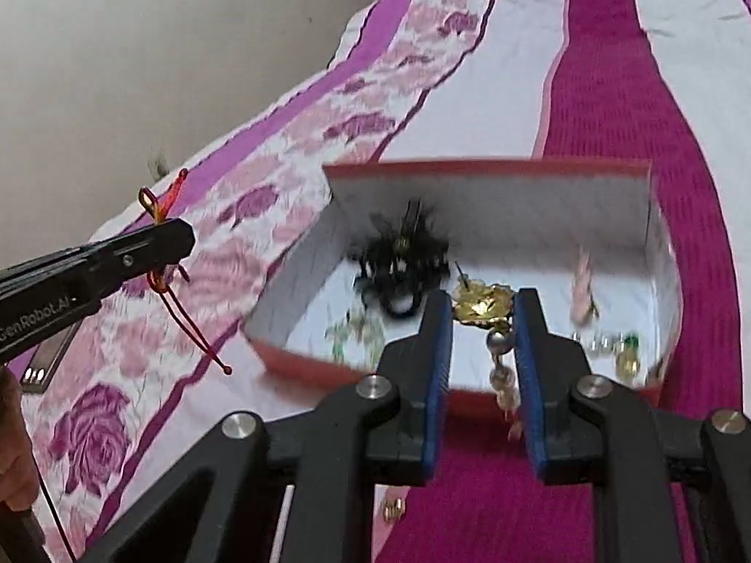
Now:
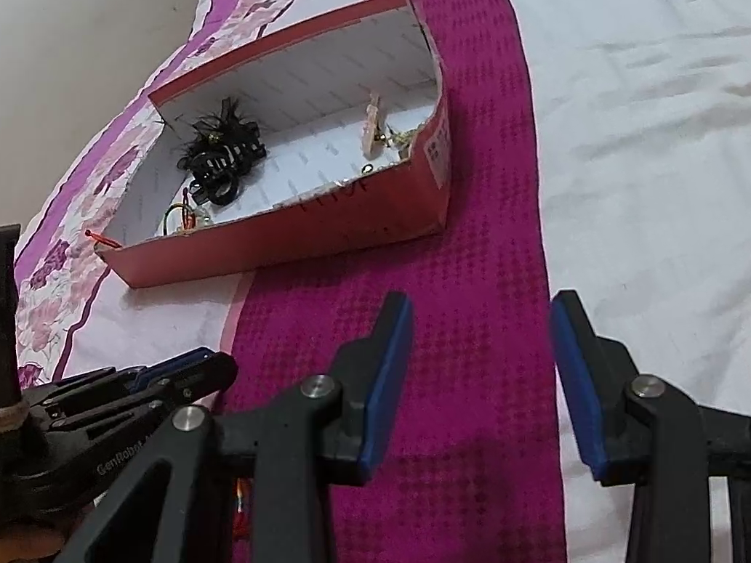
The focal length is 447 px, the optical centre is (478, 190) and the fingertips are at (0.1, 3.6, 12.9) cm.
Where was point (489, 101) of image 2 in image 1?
[696, 290]
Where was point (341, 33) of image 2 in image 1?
[566, 181]
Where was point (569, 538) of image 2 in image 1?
out of view
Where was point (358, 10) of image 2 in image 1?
[592, 167]
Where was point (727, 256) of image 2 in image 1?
out of view
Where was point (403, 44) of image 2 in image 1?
[627, 212]
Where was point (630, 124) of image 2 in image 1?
out of view
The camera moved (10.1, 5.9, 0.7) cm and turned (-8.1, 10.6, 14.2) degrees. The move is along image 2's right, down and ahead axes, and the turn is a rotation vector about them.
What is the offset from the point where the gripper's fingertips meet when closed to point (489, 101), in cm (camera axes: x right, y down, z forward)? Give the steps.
Match in image 1: (696, 290)
Lens distortion: too large to triangulate
Estimated depth ~ 30.7 cm
Right of the camera = (x - centre x) * depth / focal length = (489 - 478) * 30.7 / 447 = 0.8 cm
Down from the camera = (y - centre y) * depth / focal length = (101 - 190) * 30.7 / 447 = -6.1 cm
Offset = (right, down, depth) - fingertips = (0.8, -6.1, 30.7) - (0.1, 3.6, 12.9) = (0.7, -9.7, 17.8) cm
Between the fingers? no
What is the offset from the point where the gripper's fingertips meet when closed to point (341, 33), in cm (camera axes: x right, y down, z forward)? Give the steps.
Match in image 1: (566, 181)
Lens distortion: too large to triangulate
Estimated depth ~ 31.2 cm
Right of the camera ~ -10.3 cm
Down from the camera ~ -11.9 cm
Offset = (right, down, depth) - fingertips = (-10.3, -11.9, 31.2) - (0.1, 3.6, 12.9) = (-10.4, -15.5, 18.3) cm
Between the fingers? no
